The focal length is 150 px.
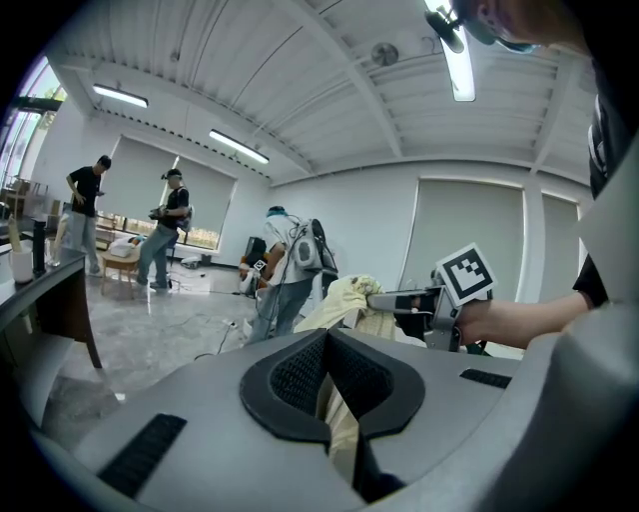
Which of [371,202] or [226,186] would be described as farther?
[226,186]

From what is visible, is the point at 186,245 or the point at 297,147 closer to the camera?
the point at 297,147

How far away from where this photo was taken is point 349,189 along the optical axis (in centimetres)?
247.5

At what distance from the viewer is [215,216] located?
128.34 inches

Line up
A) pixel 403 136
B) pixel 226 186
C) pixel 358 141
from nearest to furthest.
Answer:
pixel 403 136 → pixel 358 141 → pixel 226 186

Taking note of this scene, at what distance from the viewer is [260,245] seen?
3.50 metres

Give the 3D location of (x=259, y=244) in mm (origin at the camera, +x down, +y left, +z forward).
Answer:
(-277, 1536, 3482)

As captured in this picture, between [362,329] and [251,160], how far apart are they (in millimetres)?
4137

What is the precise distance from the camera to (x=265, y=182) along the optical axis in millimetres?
3884

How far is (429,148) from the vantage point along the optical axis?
153.0 centimetres

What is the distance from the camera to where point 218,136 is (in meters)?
1.71

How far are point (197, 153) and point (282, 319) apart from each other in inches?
163.14

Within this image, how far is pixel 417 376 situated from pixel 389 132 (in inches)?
84.84

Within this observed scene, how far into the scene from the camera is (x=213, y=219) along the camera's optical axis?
10.631ft

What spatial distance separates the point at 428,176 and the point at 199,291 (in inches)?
149.22

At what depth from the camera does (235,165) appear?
3.23 metres

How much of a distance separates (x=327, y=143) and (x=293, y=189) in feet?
4.91

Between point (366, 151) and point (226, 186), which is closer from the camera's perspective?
point (366, 151)

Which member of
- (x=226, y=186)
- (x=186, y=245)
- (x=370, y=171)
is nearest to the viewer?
(x=370, y=171)

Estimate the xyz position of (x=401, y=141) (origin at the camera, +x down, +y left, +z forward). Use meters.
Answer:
(-1.591, -1.100, 1.657)

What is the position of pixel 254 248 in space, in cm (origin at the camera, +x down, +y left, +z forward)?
(-17.7, 162.9, 340.2)

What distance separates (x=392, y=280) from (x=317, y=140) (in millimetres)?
2462

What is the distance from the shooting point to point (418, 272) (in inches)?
68.65
